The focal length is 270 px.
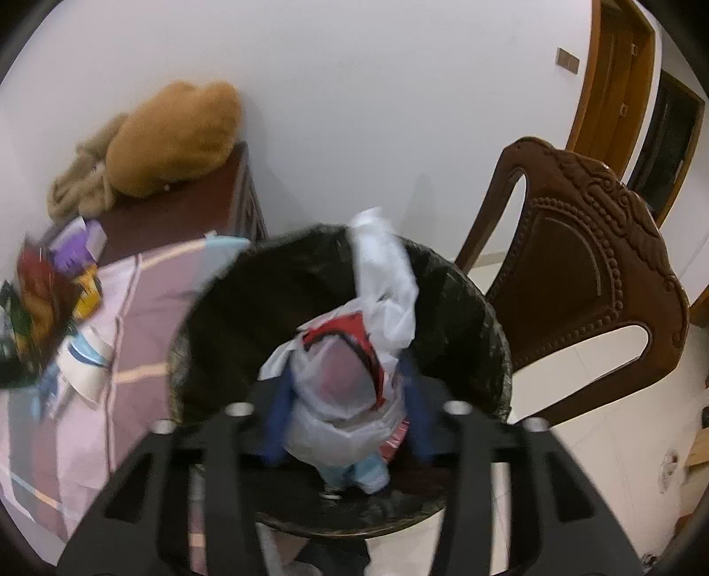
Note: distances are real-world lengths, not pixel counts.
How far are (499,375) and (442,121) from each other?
0.90m

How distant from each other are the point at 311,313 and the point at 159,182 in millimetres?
562

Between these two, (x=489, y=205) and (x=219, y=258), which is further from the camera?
(x=489, y=205)

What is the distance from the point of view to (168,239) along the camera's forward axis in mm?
410

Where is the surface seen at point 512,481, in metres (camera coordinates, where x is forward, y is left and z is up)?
(0.052, -0.046, -0.055)

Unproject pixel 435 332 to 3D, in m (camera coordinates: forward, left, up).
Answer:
(0.243, -0.078, -0.041)

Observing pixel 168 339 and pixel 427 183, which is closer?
pixel 168 339

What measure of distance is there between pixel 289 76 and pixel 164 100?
1.114 feet

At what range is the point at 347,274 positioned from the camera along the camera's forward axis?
0.27m

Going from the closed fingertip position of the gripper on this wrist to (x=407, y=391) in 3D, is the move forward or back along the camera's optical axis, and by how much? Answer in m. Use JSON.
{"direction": "back", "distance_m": 0.039}

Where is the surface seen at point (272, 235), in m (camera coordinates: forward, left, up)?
(0.999, 0.301, 0.200)

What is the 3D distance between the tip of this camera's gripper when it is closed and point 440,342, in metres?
0.14

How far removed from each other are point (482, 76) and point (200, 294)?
3.320 feet

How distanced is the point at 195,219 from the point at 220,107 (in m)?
0.30

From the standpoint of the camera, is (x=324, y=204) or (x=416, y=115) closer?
(x=416, y=115)

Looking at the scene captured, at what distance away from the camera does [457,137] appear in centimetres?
82.3

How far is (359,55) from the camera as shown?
0.55 meters

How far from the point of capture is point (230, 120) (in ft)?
1.71

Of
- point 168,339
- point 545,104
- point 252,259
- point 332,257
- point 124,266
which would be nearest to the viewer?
point 252,259

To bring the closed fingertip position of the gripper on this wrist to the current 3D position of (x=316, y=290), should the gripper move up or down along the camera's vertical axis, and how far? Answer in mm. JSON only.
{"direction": "up", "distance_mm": 34}

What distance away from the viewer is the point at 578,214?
10.61 inches

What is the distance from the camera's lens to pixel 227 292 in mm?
216

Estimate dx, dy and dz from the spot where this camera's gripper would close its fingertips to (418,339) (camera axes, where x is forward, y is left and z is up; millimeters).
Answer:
(134, -66, -15)

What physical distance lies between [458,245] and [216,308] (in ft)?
4.23

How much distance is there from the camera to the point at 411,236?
1.18 m

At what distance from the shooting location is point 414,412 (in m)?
0.08

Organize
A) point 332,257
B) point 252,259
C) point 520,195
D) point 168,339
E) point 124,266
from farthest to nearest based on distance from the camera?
point 520,195 → point 124,266 → point 168,339 → point 332,257 → point 252,259
